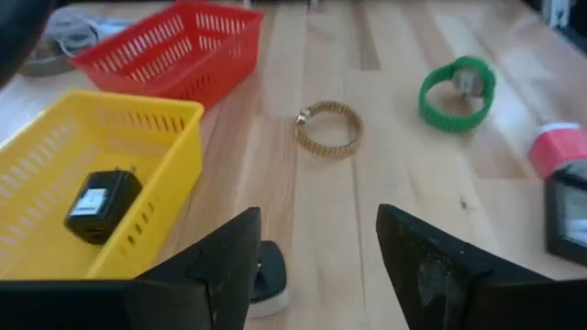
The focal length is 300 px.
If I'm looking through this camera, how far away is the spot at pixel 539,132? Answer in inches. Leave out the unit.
8.9
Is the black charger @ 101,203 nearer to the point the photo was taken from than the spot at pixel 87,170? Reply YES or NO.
YES
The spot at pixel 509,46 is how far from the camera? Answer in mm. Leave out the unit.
352
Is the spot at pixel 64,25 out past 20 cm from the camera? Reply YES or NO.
YES
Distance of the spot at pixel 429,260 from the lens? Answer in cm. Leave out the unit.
7.3
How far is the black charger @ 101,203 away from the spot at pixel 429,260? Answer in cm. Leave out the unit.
18.4
